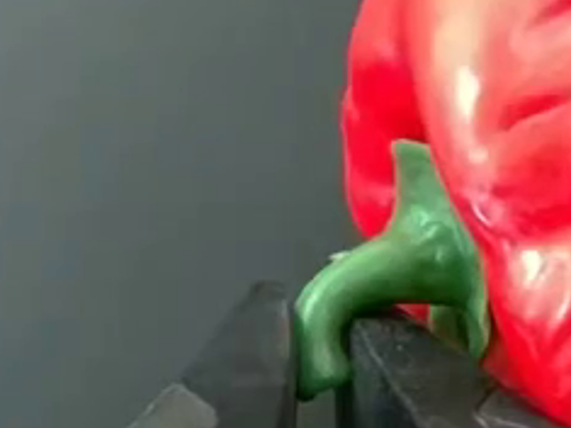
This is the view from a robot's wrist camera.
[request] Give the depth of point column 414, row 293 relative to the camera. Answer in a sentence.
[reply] The camera sees point column 414, row 293 at a depth of 9.7 cm.
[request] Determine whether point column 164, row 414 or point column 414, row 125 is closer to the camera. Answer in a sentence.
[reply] Of point column 164, row 414 and point column 414, row 125, the one in front from the camera's view is point column 164, row 414.
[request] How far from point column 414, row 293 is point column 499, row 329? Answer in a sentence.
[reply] Between point column 499, row 329 and point column 414, row 293, the distance is 1.4 cm.
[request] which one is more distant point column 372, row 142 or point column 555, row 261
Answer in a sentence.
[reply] Of point column 372, row 142 and point column 555, row 261, the more distant from the viewpoint is point column 372, row 142.
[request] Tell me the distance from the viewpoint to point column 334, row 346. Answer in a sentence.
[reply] Point column 334, row 346 lies at roughly 9.2 cm from the camera.
